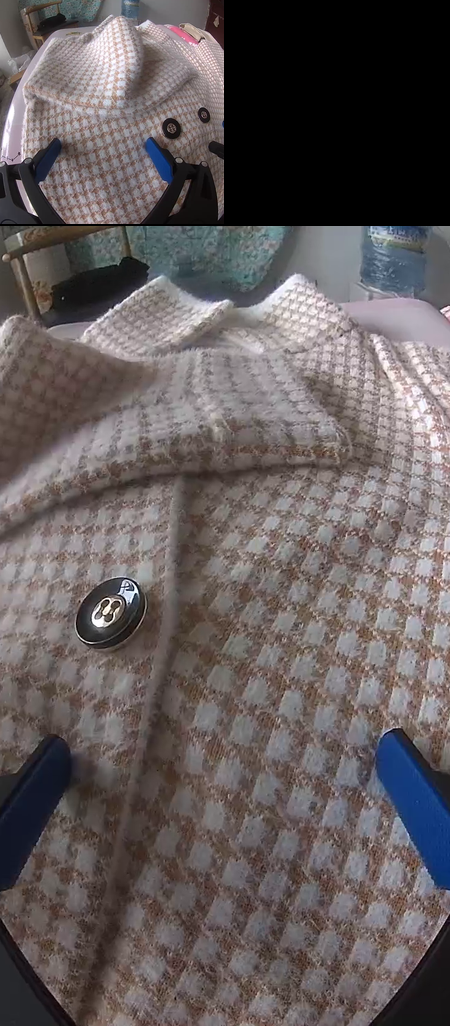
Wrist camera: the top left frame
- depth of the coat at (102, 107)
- 4.5 in
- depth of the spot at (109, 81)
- 4.9 in
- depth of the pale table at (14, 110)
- 5.0 in
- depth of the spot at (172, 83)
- 5.5 in
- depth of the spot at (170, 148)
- 4.1 in
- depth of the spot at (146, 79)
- 5.6 in
